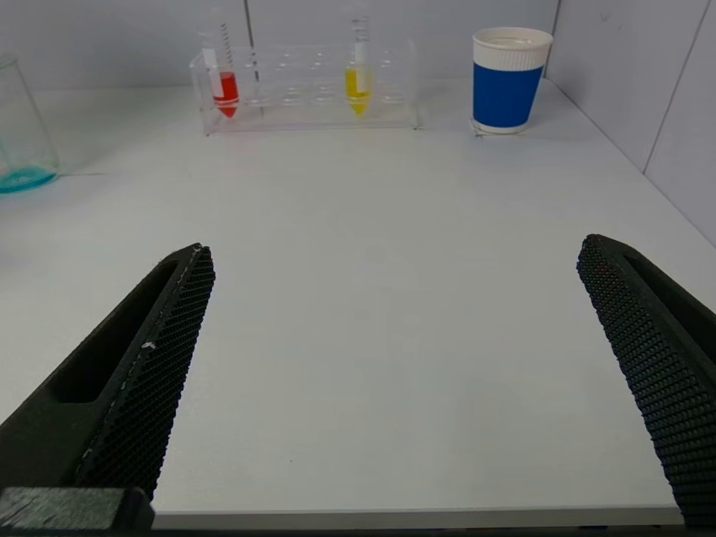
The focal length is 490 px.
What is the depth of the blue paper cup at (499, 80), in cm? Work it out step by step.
Actual span ≈ 6.3 cm
Edge pixels: (474, 80), (539, 80)
Span in pixels = 539 − 474 = 65 px
Depth = focal length × actual span / span in pixels = 490 × 6.3 / 65 = 47.5 cm
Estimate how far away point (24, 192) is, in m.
0.441
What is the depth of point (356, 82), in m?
0.511
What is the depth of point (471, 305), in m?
0.309
